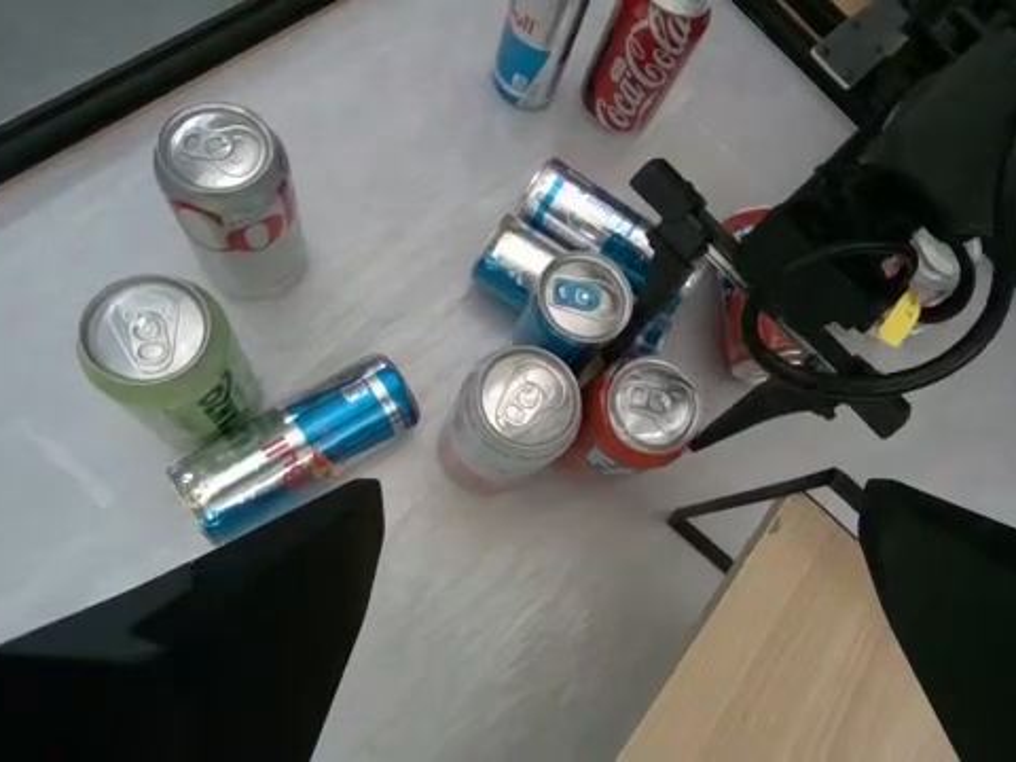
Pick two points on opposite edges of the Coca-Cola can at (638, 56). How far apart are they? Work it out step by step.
Physical span ≈ 6.2 cm
Endpoints: (601, 43), (680, 72)
Apparent span = √((680 - 601)² + (72 - 43)²) = 84 px
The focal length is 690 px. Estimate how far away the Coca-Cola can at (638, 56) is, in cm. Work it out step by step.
Distance from the camera = focal length × physical span / apparent span = 690 × 6.2 / 84 = 50.9 cm
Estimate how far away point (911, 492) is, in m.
0.10
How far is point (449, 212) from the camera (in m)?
0.51
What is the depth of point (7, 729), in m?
0.04
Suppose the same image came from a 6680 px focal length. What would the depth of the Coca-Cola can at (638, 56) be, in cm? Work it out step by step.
Distance from the camera = focal length × physical span / apparent span = 6680 × 6.2 / 84 = 493.0 cm
